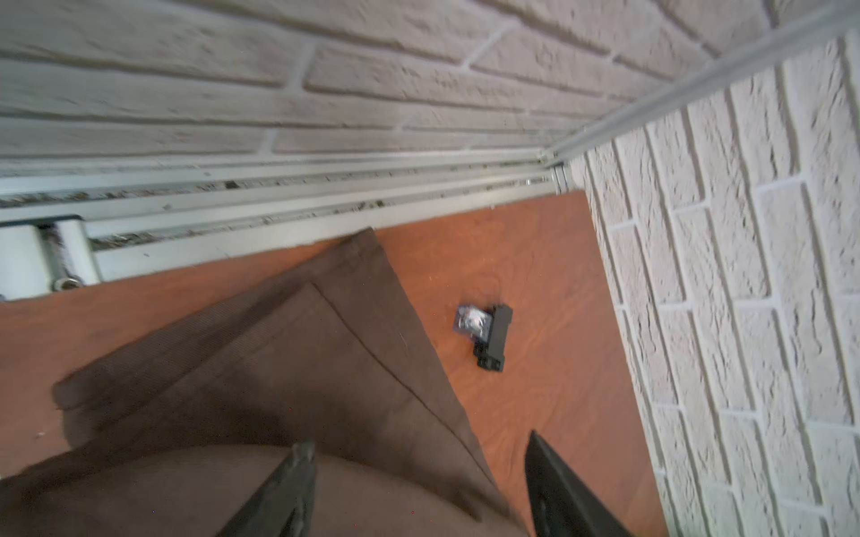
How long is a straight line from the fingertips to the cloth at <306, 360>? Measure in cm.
~15.7 centimeters
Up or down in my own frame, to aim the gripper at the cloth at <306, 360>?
down
